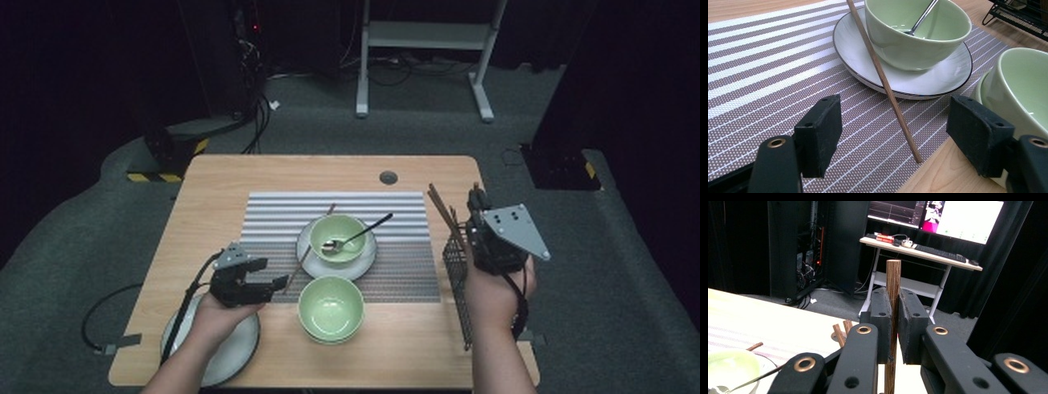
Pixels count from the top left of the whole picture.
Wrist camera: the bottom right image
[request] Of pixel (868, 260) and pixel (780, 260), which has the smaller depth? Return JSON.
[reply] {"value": "pixel (780, 260)"}
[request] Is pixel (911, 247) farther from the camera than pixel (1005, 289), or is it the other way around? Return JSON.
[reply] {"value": "pixel (911, 247)"}
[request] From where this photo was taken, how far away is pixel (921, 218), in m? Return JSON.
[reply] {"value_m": 1.61}
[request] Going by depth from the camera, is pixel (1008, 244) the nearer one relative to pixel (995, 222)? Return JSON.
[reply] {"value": false}
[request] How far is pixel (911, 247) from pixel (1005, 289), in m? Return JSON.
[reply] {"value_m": 0.76}
